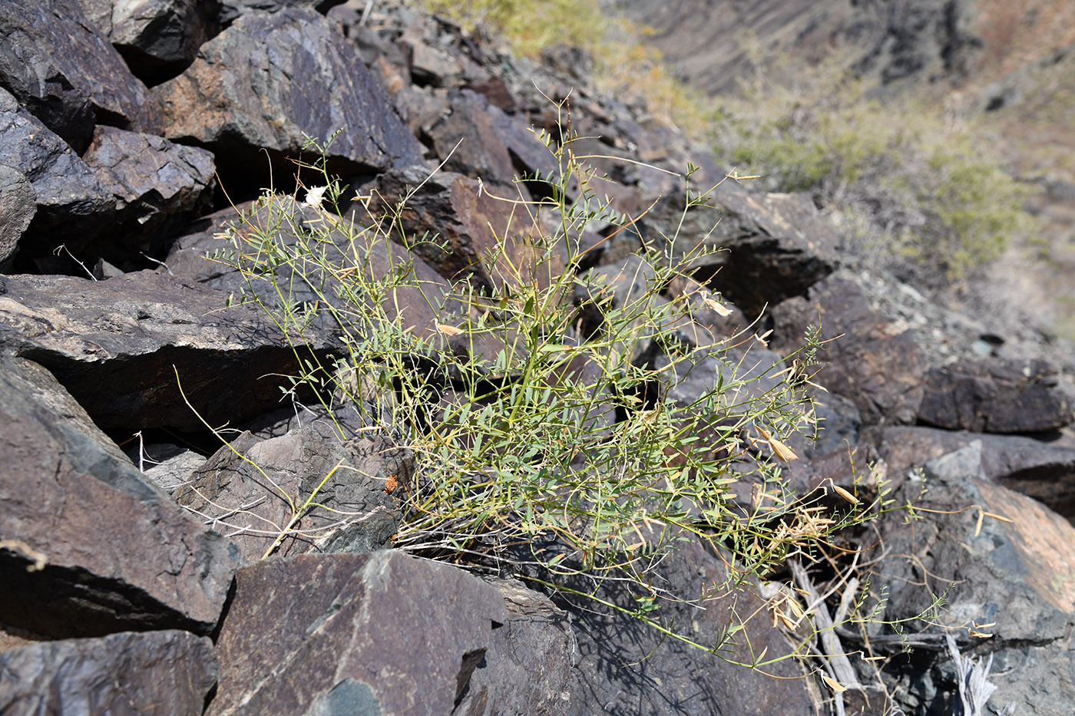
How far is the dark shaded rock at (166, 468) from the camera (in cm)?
201.2
